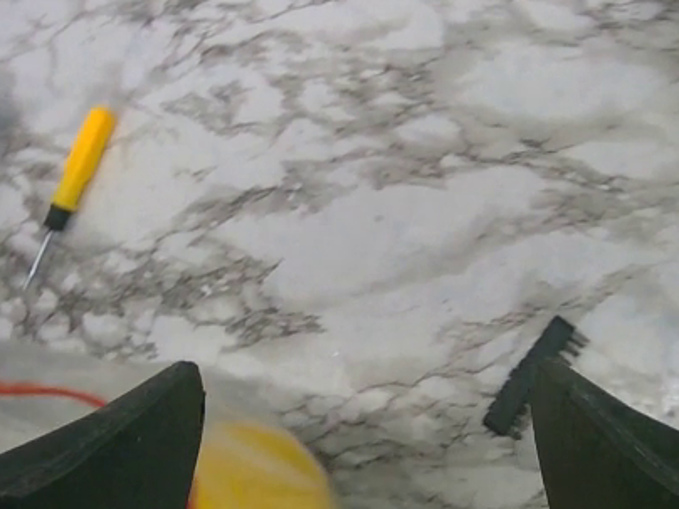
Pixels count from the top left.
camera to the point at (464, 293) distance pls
405mm
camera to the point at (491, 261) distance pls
405mm
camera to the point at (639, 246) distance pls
379mm
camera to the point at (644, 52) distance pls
408mm
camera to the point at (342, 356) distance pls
419mm
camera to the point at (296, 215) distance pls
455mm
